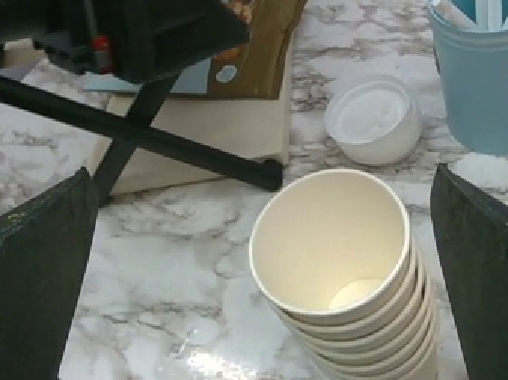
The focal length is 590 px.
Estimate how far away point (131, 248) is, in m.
0.630
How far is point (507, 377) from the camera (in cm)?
9.8
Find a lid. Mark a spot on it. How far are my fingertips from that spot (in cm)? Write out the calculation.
Where the fingertips would meet: pixel (261, 185), depth ≈ 14.9 cm
Lid: pixel (370, 107), depth ≈ 62.2 cm
Forward = object depth − fingertip depth = 62.2 − 14.9 = 47.3 cm
Right of the fingertips ≈ 9.4 cm
Down from the fingertips ≈ -1.9 cm
Straight-line distance = √(forward² + right² + down²) = √(47.3² + 9.4² + (-1.9)²) = 48.3 cm
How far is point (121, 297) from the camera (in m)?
0.591
